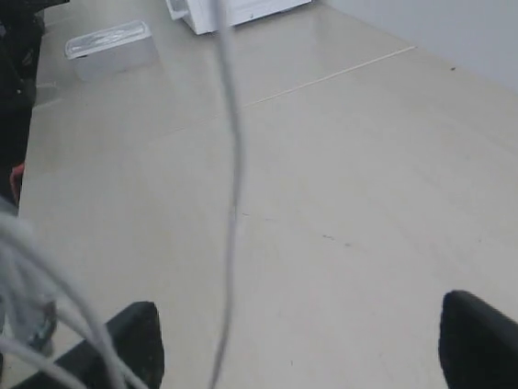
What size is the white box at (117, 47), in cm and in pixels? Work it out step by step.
Real size ~ 17.7 cm
Endpoints: (71, 62), (151, 38)
Size in pixels = sqrt((151 - 71)**2 + (62 - 38)**2) = 84 px
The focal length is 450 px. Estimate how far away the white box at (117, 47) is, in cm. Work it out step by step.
Distance from the camera = focal length * real size / size in pixels = 450 * 17.7 / 84 = 94.8 cm
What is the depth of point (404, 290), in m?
0.43
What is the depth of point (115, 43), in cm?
99.7
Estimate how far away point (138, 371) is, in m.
0.10
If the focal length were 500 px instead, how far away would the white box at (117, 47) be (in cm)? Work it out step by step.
Distance from the camera = focal length * real size / size in pixels = 500 * 17.7 / 84 = 105.4 cm
